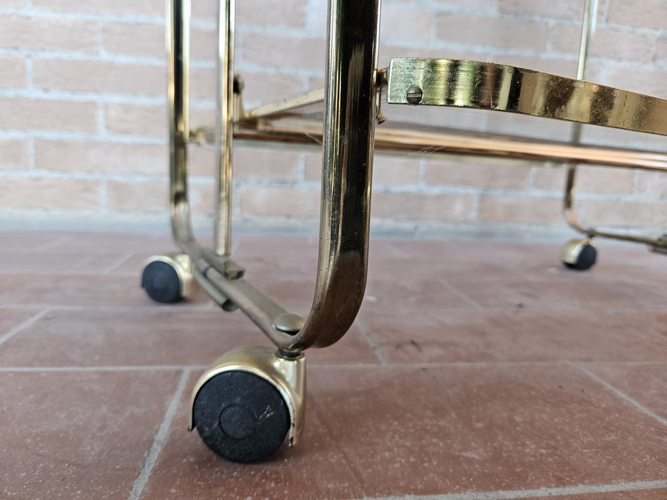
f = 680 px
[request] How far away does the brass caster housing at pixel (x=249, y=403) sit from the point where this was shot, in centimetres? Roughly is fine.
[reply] 28 cm
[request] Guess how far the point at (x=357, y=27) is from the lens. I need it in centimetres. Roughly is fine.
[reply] 24 cm
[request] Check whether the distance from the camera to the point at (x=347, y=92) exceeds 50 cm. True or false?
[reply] False
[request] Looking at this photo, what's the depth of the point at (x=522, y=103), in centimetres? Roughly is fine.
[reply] 24 cm
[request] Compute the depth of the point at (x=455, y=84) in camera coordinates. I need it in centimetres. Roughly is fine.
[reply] 23 cm
